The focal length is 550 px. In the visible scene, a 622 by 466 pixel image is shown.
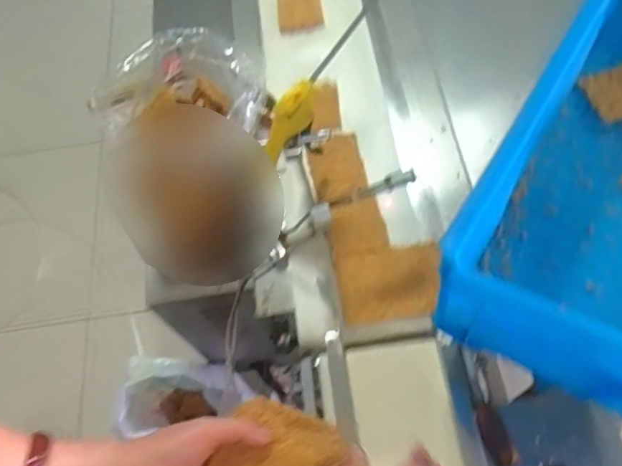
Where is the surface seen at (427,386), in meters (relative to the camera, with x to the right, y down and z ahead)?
(0.124, 0.162, 0.581)

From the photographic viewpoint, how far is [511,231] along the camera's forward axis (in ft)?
1.833

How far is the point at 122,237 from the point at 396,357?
99.5cm

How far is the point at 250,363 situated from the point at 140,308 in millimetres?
467

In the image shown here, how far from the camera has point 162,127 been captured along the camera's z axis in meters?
0.789

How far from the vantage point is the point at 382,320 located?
627 mm

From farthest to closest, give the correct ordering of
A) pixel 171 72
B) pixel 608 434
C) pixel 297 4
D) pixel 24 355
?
pixel 24 355 > pixel 297 4 > pixel 171 72 > pixel 608 434

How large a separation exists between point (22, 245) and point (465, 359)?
1.357m

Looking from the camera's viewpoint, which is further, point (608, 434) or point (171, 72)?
point (171, 72)

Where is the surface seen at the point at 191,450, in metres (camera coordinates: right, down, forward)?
(-0.097, 0.177, 0.448)

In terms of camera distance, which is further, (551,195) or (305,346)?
(305,346)

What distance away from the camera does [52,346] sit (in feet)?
4.636

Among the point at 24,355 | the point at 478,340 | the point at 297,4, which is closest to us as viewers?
the point at 478,340

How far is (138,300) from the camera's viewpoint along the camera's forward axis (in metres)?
1.407

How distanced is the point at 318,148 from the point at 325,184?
4.9 cm

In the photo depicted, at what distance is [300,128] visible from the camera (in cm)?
61.1

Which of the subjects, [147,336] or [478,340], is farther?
[147,336]

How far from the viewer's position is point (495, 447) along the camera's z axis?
1.782ft

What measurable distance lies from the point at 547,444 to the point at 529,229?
0.218 meters

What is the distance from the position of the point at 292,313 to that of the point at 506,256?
9.95 inches

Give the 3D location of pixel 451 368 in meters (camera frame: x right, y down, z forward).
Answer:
(0.150, 0.145, 0.583)

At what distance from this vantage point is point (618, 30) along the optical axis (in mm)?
658

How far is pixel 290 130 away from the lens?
601 millimetres
